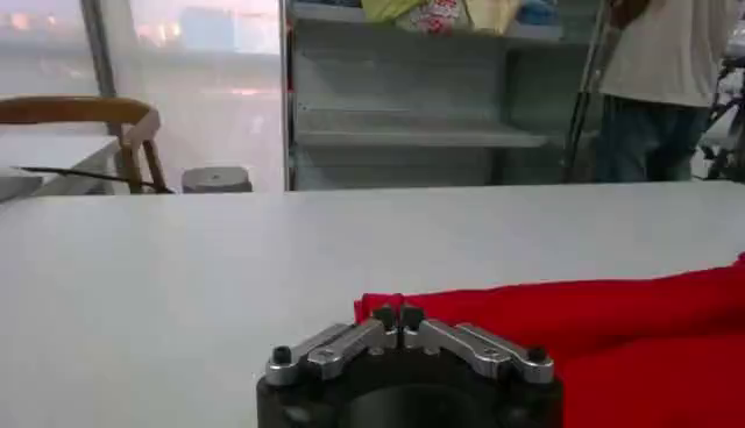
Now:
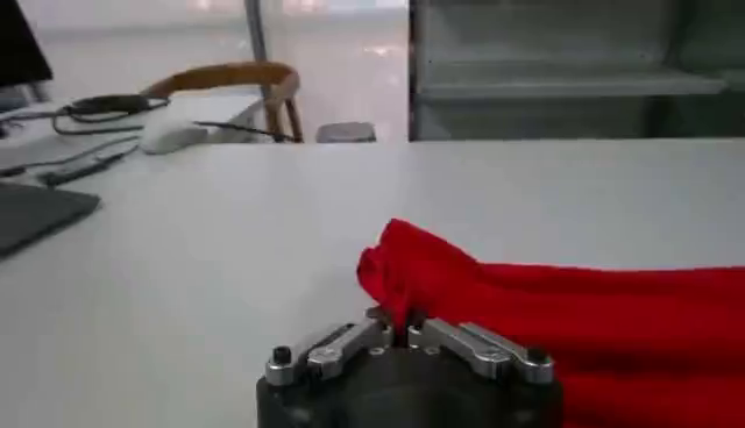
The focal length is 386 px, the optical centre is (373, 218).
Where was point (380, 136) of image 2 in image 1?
[252, 181]
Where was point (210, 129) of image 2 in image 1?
[46, 177]
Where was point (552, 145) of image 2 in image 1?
[439, 193]
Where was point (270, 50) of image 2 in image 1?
[119, 84]
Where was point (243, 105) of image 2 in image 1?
[94, 148]
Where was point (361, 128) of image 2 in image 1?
[234, 173]
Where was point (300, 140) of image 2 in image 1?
[164, 187]
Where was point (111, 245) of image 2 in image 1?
out of view
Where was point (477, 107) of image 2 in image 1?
[351, 153]
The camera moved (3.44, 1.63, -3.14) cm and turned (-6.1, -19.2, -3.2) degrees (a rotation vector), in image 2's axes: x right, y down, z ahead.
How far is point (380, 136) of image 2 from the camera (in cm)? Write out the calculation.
Match in image 1: (252, 181)
Lens distortion: small
Corrected for the turn = (252, 181) rotated by (6.1, 19.2, 3.2) degrees = (388, 138)
Shift in x = 388 - 380 = 8 px, too small to triangulate
Estimated depth: about 187.1 cm
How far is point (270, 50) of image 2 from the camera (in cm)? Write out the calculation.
Match in image 1: (119, 84)
Lens distortion: small
Corrected for the turn = (119, 84) rotated by (6.1, 19.2, 3.2) degrees = (277, 49)
Shift in x = 277 - 270 = 7 px, too small to triangulate
Estimated depth: about 174.4 cm
